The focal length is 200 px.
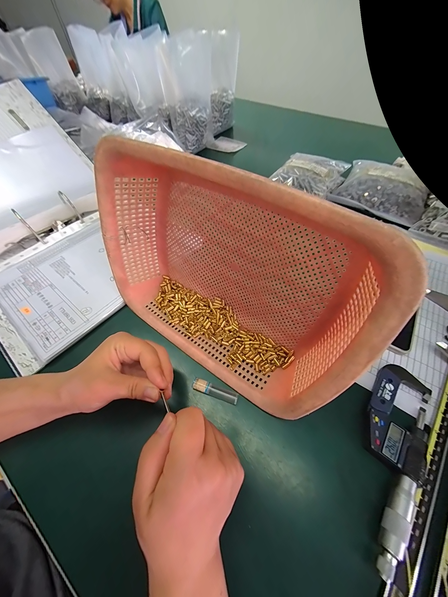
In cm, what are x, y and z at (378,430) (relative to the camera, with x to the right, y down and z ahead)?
(16.0, 13.7, 20.8)

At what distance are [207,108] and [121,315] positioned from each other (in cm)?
63.2

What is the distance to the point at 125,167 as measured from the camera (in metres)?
0.201

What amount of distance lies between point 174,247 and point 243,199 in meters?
0.127

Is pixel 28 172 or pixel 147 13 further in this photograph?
pixel 147 13

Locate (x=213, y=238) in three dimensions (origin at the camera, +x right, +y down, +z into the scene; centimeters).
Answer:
(-1.3, -7.4, 24.8)

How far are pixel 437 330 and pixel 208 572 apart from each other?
0.376 m

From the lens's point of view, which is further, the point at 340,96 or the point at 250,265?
the point at 340,96

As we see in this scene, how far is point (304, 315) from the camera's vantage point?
21.8cm

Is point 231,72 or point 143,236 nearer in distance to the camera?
point 143,236

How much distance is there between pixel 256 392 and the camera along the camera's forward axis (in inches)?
9.16

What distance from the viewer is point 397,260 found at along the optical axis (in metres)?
0.100

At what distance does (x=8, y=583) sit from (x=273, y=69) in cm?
244.5

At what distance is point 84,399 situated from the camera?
174 mm

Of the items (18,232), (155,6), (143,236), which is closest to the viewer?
(143,236)

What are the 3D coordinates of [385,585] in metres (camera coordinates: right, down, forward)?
(0.129, 0.229, 0.161)

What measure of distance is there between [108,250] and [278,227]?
0.209m

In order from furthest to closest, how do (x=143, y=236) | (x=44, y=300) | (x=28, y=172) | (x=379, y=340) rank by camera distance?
1. (x=28, y=172)
2. (x=44, y=300)
3. (x=143, y=236)
4. (x=379, y=340)

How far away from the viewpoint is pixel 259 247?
0.722 ft

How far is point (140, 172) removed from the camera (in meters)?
0.216

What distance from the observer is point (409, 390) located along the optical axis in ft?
0.802

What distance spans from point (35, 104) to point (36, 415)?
71.5 cm

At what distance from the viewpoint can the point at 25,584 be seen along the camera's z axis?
0.189 metres
